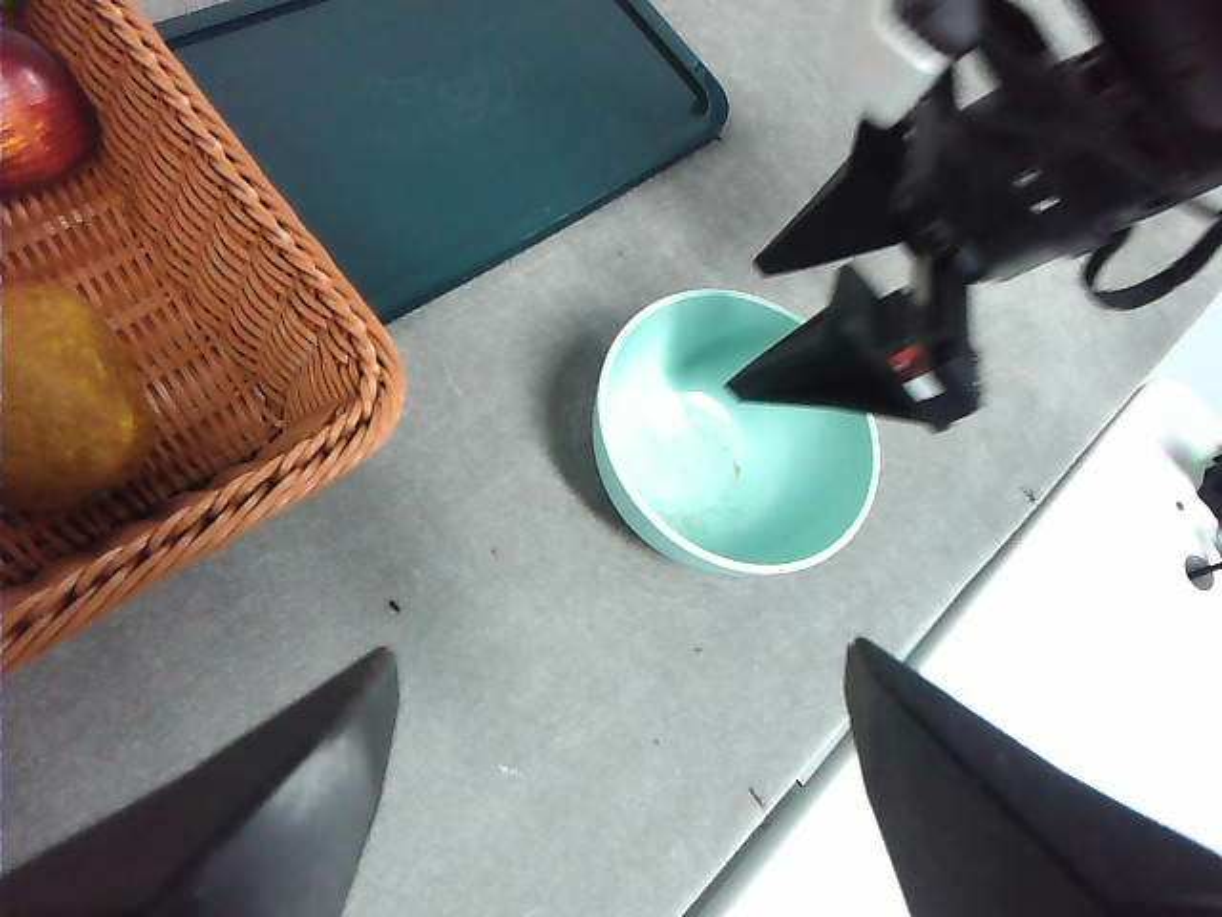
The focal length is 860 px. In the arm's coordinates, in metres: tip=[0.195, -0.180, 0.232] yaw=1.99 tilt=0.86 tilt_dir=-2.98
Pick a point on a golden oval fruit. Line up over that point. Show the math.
Golden oval fruit: at (58, 409)
Spot straight below the gripper: (461, 805)
Offset right in the image ≈ -0.135 m
Offset up in the image ≈ 0.104 m
Image right, in the arm's axes = (cos(yaw), sin(yaw)) = (cos(1.99), sin(1.99)) = (-0.407, 0.913)
Image up, in the arm's axes = (-sin(yaw), cos(yaw)) = (-0.913, -0.407)
Move = offset right × image right + offset up × image up = -0.135 × (-0.407, 0.913) + 0.104 × (-0.913, -0.407) = (-0.040, -0.166) m
Goal = tip + move = (0.195, -0.180) + (-0.040, -0.166) = (0.155, -0.346) m
Distance to move = √((-0.040)² + (-0.166)²) = 0.171 m
Lined up to begin with (within 0.02 m)? 0.171 ≥ 0.02, so no
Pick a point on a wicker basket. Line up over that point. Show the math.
Wicker basket: at (212, 344)
Spot straight below the gripper: (461, 805)
Offset right in the image ≈ -0.107 m
Offset up in the image ≈ 0.158 m
Image right, in the arm's axes = (cos(yaw), sin(yaw)) = (cos(1.99), sin(1.99)) = (-0.407, 0.913)
Image up, in the arm's axes = (-sin(yaw), cos(yaw)) = (-0.913, -0.407)
Move = offset right × image right + offset up × image up = -0.107 × (-0.407, 0.913) + 0.158 × (-0.913, -0.407) = (-0.101, -0.162) m
Goal = tip + move = (0.195, -0.180) + (-0.101, -0.162) = (0.094, -0.342) m
Distance to move = √((-0.101)² + (-0.162)²) = 0.191 m
Lined up to begin with (within 0.02 m)? 0.191 ≥ 0.02, so no
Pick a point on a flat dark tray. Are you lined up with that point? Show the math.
Flat dark tray: at (442, 134)
Spot straight below the gripper: (461, 805)
Offset right in the image ≈ -0.033 m
Offset up in the image ≈ 0.287 m
Image right, in the arm's axes = (cos(yaw), sin(yaw)) = (cos(1.99), sin(1.99)) = (-0.407, 0.913)
Image up, in the arm's axes = (-sin(yaw), cos(yaw)) = (-0.913, -0.407)
Move = offset right × image right + offset up × image up = -0.033 × (-0.407, 0.913) + 0.287 × (-0.913, -0.407) = (-0.249, -0.147) m
Goal = tip + move = (0.195, -0.180) + (-0.249, -0.147) = (-0.054, -0.327) m
Distance to move = √((-0.249)² + (-0.147)²) = 0.289 m
Lined up (within 0.02 m)? 0.289 ≥ 0.02, so no
